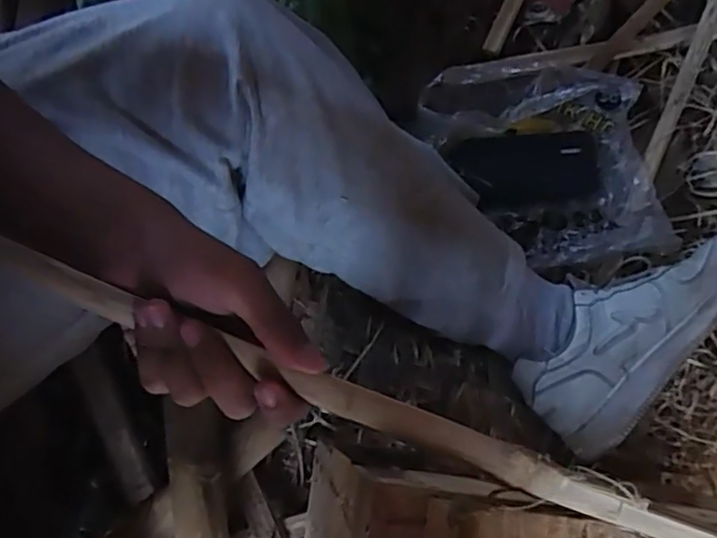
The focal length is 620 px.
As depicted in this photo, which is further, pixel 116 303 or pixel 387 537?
pixel 116 303

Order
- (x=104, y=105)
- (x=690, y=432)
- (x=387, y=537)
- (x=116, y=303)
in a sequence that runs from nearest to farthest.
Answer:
1. (x=387, y=537)
2. (x=116, y=303)
3. (x=104, y=105)
4. (x=690, y=432)

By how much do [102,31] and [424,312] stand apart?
372 mm

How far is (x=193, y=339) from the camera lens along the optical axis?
1.028 ft

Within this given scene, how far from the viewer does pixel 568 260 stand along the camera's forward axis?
684 millimetres

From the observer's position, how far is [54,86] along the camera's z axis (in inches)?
17.77

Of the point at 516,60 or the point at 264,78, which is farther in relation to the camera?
the point at 516,60

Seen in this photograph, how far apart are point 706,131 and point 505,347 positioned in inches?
15.75

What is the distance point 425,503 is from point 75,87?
377 millimetres

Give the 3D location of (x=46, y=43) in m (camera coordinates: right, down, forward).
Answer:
(-0.239, -0.173, 0.477)

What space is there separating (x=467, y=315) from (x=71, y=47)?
16.21 inches

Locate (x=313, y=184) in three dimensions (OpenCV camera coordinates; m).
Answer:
(-0.039, -0.073, 0.538)

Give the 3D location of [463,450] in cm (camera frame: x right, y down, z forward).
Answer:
(5.0, 8.7, 29.7)

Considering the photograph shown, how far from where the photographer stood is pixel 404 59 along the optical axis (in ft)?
2.322

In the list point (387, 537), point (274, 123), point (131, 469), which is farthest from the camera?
point (131, 469)

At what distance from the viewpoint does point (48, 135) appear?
0.383 metres

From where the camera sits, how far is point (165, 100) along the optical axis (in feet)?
1.585

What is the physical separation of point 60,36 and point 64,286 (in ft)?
0.795

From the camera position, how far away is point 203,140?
19.50 inches

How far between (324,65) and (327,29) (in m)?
0.099

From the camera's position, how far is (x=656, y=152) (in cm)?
73.8

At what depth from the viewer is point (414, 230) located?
0.569 metres
